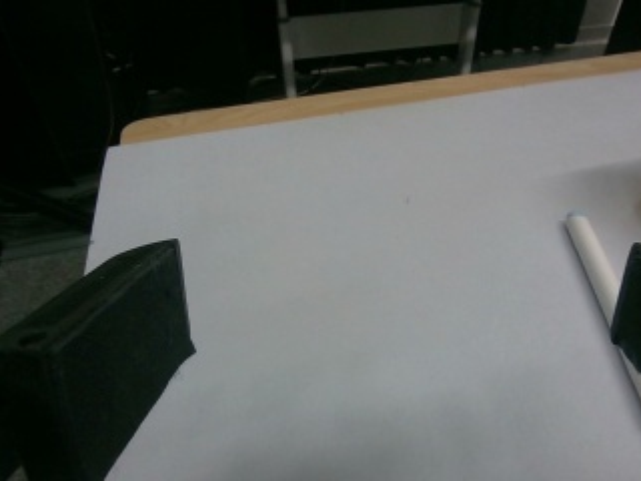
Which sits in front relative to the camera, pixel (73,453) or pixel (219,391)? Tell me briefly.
Going with pixel (73,453).

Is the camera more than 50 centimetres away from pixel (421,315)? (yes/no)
no

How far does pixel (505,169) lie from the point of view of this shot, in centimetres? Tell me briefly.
31.5 centimetres.

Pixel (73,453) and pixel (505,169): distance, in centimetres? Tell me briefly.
Roughly 31.8 centimetres.

